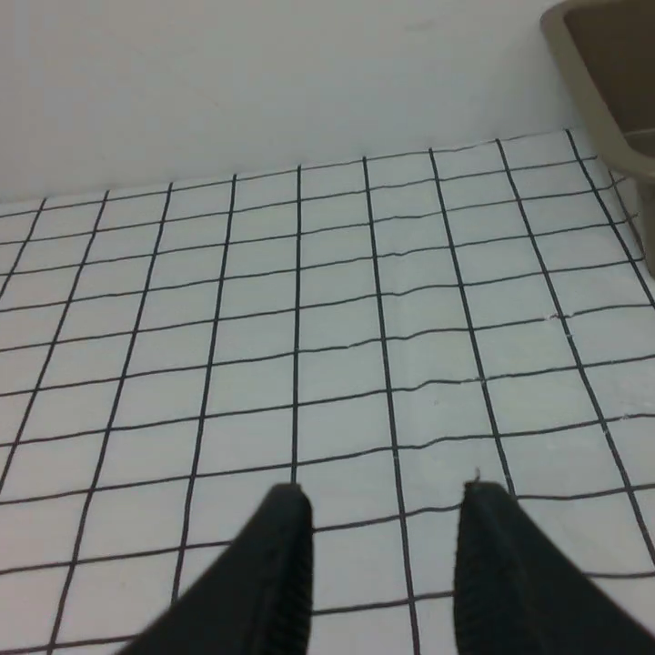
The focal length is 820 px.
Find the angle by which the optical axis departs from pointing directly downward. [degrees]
51 degrees

